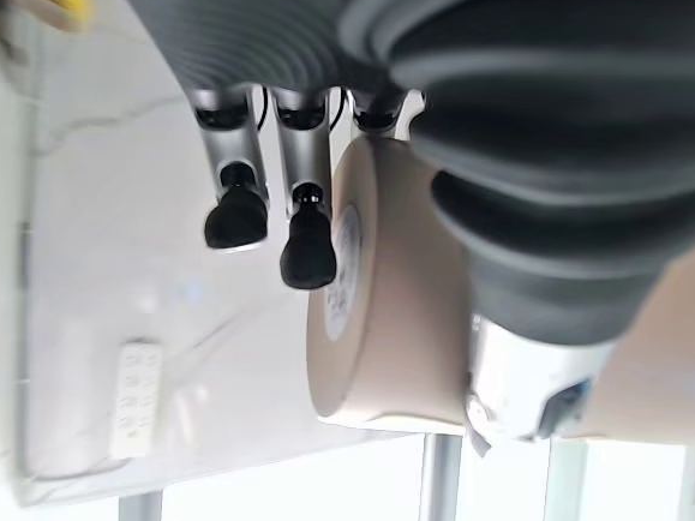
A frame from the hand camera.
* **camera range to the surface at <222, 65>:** 87 millimetres
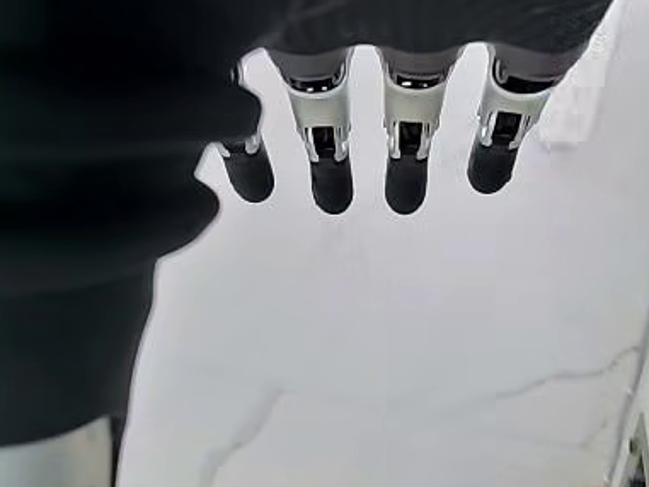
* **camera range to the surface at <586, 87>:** 700 millimetres
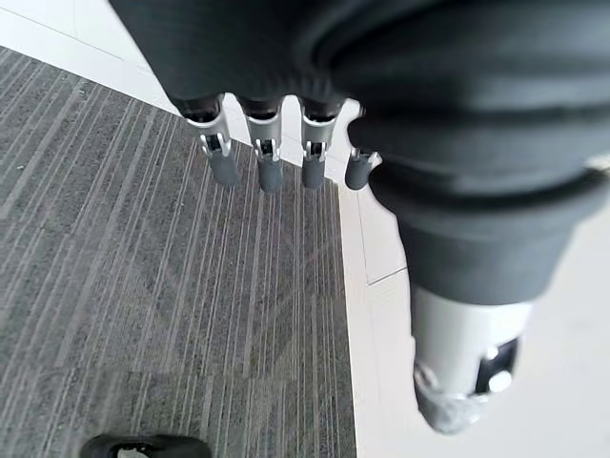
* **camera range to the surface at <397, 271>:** 655 millimetres
